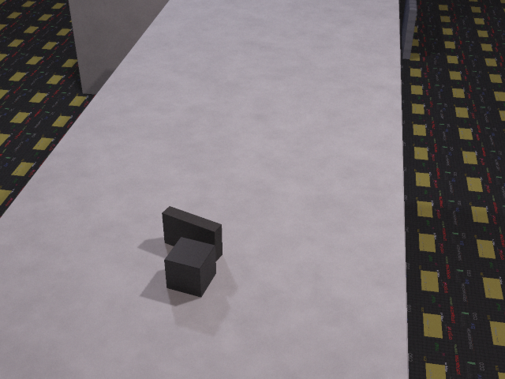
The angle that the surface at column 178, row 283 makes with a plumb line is 0 degrees.
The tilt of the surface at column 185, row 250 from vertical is 90 degrees.
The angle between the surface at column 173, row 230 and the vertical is 0 degrees.
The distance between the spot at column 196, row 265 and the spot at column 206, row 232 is 0.08 meters.
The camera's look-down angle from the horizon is 35 degrees.
